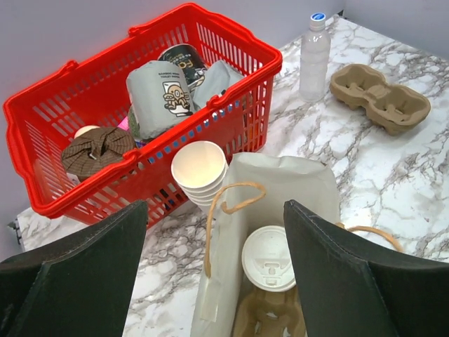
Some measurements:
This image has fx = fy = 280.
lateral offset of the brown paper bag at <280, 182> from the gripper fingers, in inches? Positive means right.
+2.9

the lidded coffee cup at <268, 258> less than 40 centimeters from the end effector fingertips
Yes.

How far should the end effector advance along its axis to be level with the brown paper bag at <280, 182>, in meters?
0.127

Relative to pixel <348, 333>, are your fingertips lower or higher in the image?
Higher.

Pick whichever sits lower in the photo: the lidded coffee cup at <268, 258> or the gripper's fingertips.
The lidded coffee cup at <268, 258>.

